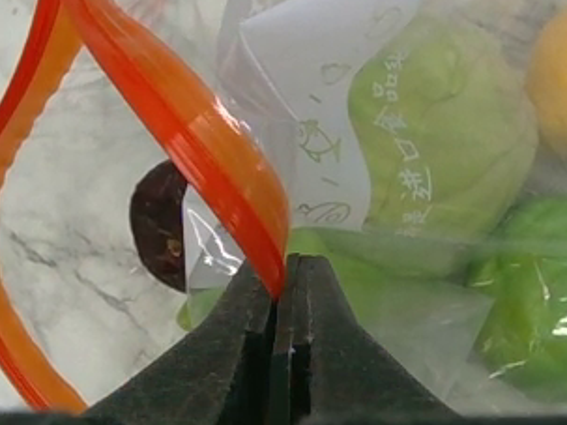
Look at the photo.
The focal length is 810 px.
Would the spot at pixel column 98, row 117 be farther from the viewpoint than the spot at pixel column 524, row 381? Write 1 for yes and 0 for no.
1
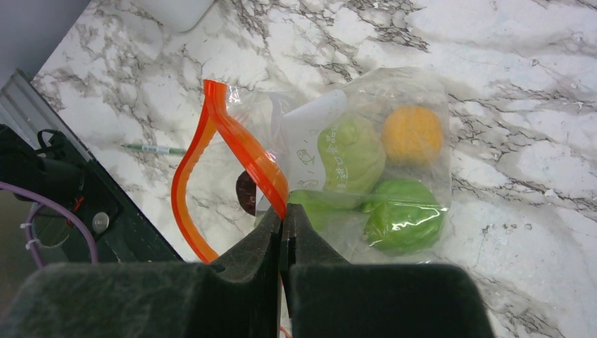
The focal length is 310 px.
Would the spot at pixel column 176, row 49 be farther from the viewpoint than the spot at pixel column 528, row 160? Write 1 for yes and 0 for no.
1
